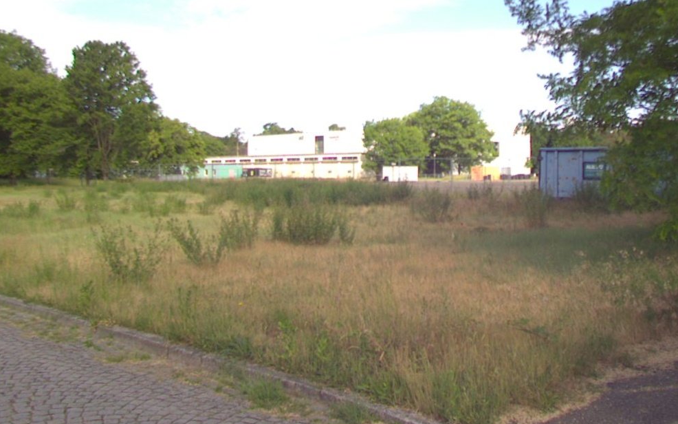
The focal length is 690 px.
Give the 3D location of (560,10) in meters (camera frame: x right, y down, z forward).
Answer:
(3.34, -2.94, 9.93)

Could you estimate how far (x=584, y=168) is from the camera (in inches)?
732

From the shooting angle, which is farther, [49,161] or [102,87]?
[49,161]

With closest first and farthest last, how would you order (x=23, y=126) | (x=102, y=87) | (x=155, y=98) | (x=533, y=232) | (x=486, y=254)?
(x=486, y=254)
(x=533, y=232)
(x=102, y=87)
(x=155, y=98)
(x=23, y=126)

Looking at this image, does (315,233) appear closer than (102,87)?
Yes

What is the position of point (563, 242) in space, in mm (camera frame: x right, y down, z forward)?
(3466, 462, 10399)

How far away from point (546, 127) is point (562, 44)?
1.58 meters

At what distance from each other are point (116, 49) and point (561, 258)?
2044 inches

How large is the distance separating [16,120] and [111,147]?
1075cm

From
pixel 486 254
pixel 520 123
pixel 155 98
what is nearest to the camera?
pixel 520 123

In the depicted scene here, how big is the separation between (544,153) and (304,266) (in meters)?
11.5

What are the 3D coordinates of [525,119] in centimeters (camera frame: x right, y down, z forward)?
(245, -117, 878)

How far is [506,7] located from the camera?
985 cm

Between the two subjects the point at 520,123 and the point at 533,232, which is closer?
the point at 520,123

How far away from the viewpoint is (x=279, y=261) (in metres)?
10.8

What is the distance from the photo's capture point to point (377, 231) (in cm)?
1465

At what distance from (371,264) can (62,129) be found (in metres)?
53.5

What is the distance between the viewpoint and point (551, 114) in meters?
8.64

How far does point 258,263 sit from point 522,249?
4.06 meters

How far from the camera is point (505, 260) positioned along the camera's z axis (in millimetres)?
9740

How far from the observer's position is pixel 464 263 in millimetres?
9393

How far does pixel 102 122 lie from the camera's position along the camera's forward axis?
2058 inches

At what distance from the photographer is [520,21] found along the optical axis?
32.6 feet
